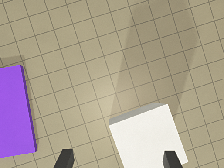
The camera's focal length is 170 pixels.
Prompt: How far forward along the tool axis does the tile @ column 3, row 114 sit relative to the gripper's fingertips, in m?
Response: Approx. 0.068 meters

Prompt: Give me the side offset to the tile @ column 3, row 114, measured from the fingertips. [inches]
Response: Left by 5.0 inches

